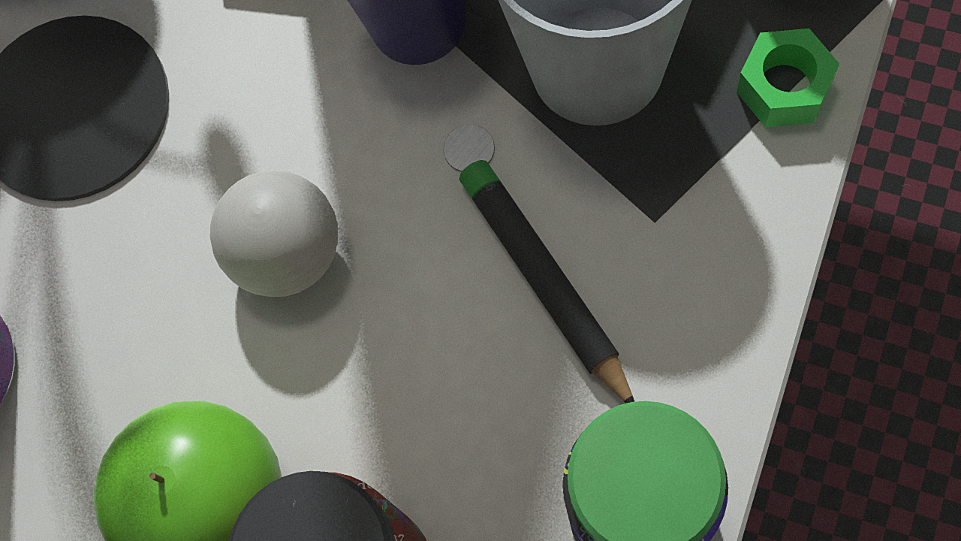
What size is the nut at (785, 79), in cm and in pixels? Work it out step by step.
Actual size ≈ 4.8 cm
Endpoints: (764, 125), (809, 29)
Size in pixels = √((809 - 764)² + (125 - 29)²) = 106 px
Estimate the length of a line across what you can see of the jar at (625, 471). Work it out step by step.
Actual size ≈ 5.7 cm
Endpoints: (564, 471), (725, 471)
Size in pixels = 725 - 564 = 161 px
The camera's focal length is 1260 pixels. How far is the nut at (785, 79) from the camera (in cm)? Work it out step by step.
Depth = focal length × actual size / size in pixels = 1260 × 4.8 / 106 = 57.1 cm
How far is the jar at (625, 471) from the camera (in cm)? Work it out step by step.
Depth = focal length × actual size / size in pixels = 1260 × 5.7 / 161 = 44.6 cm
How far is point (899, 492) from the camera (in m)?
1.14
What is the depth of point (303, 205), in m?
0.54
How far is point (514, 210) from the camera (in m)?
0.57
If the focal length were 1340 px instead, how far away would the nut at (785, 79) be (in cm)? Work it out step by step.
Depth = focal length × actual size / size in pixels = 1340 × 4.8 / 106 = 60.7 cm
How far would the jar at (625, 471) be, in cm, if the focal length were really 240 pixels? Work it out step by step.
Depth = focal length × actual size / size in pixels = 240 × 5.7 / 161 = 8.5 cm
